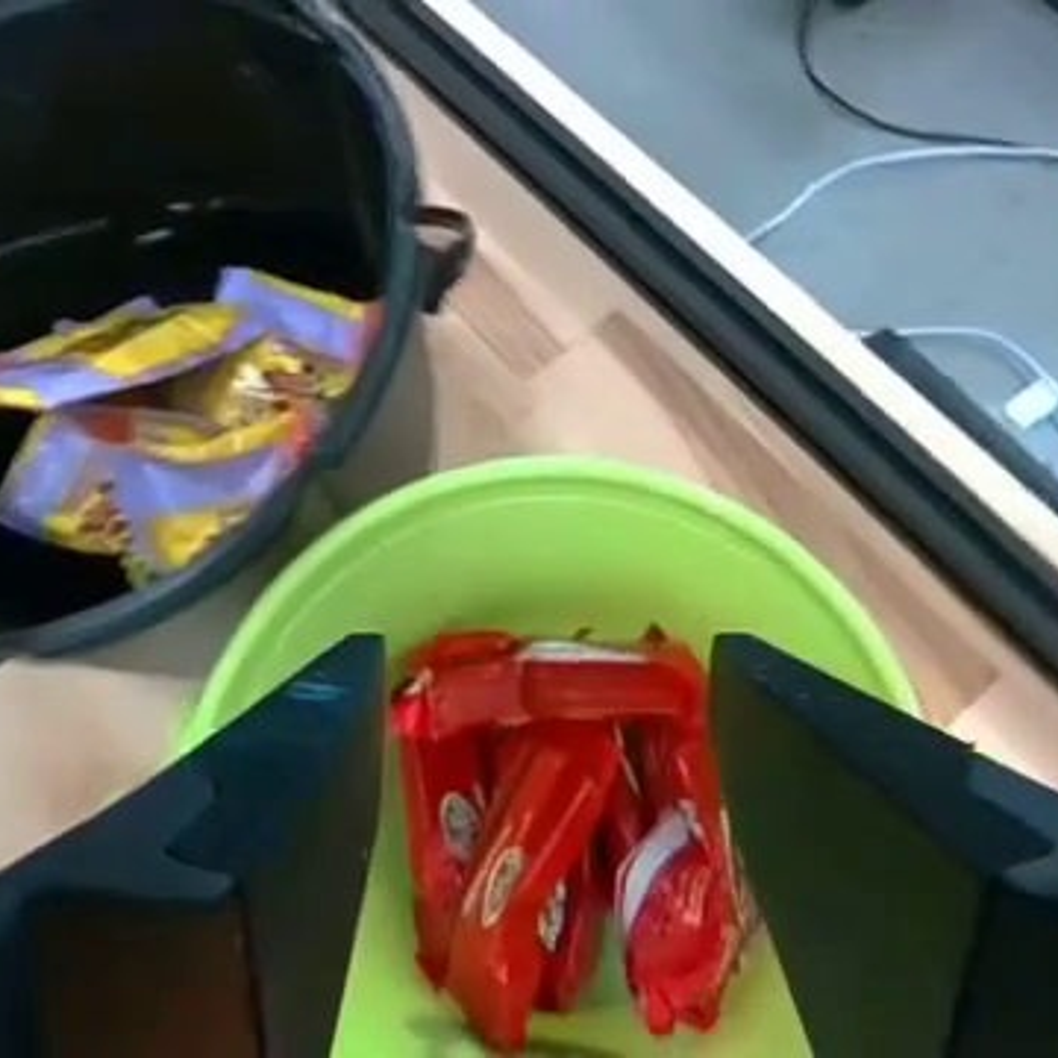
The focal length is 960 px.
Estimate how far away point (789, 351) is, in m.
0.313
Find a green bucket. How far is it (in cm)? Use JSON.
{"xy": [548, 545], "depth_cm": 22.9}
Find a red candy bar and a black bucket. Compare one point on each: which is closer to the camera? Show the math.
Red candy bar: at (548, 809), depth ≈ 24.6 cm
Black bucket: at (36, 157), depth ≈ 27.9 cm
Comparison: 24.6 < 27.9
Closer to the camera: red candy bar
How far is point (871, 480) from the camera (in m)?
0.301
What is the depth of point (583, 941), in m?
0.254
